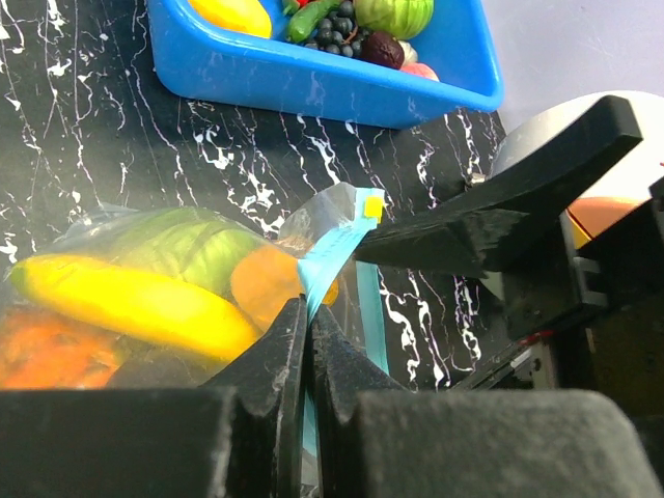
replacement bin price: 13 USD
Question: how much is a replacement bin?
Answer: A replacement bin costs 13 USD.

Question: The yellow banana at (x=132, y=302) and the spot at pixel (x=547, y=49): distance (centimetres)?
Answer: 75.1

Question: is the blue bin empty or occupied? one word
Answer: Occupied

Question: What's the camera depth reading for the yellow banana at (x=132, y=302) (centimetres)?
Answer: 22.8

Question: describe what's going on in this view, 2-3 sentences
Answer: A dark gripper is at the edge of a clear plastic bag with light blue strips, and the bag has colorful produce-like items inside. Behind it is a blue bin with more fruit and vegetable shapes, including dark grapes. Everything sits on a black surface with white marble-style veins, and part of another dark robot-like arm reaches in from the right.

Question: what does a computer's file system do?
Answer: A file system organizes how data is stored, named and retrieved on a storage device.

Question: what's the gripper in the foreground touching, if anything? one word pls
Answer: Bag

